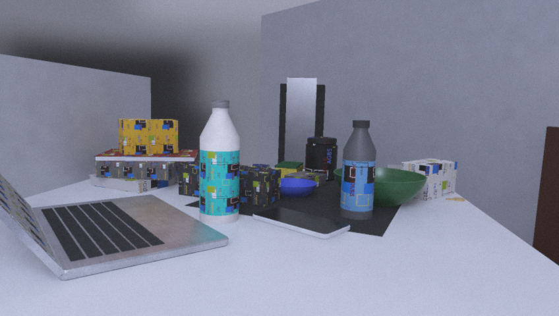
Seen from the camera, of the box at (436, 175) and the bottle at (219, 167) the further one is the box.
The bowl at (296, 190) and the box at (436, 175) sit about 31.6 cm from each other.
The laptop at (104, 232) and pixel (381, 206) differ in depth, and the closer of them is the laptop at (104, 232).
The estimated depth of pixel (91, 166) from the camera is 99.7 cm.
